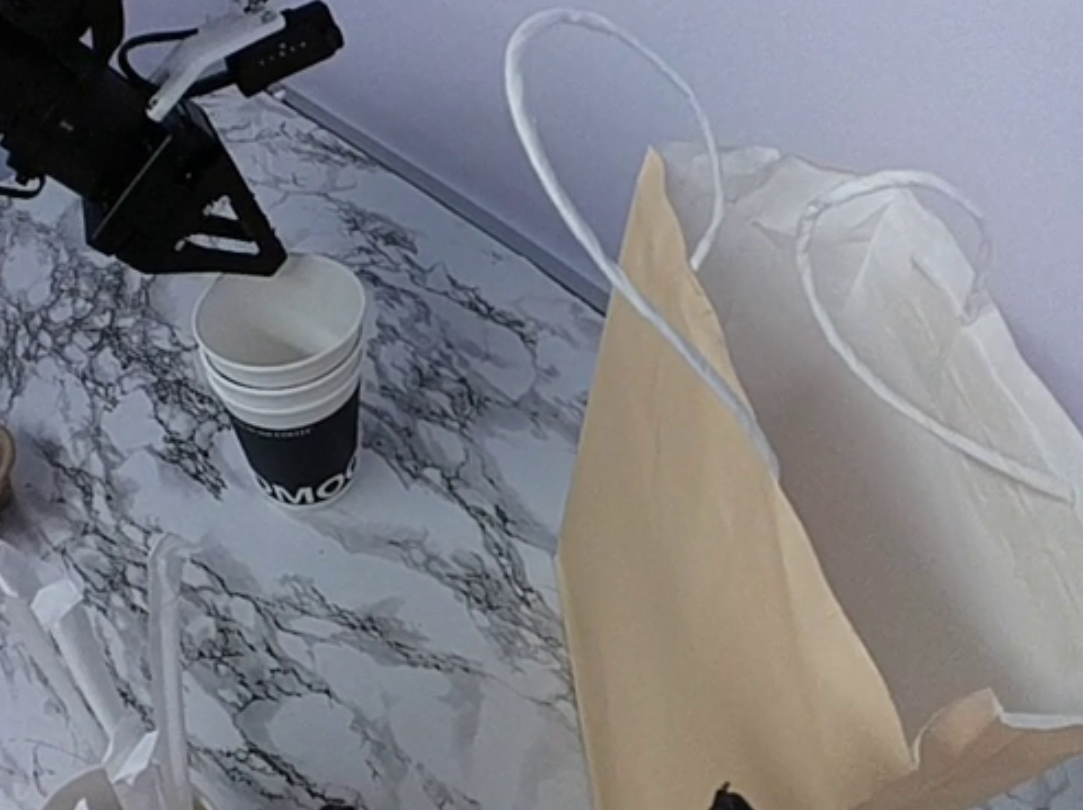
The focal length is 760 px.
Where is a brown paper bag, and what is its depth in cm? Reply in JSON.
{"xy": [1022, 617], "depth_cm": 20.7}
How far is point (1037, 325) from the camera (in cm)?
36.9
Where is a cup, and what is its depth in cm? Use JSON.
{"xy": [282, 336], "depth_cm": 38.9}
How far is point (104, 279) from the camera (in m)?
0.57
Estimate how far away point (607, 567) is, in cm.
31.9
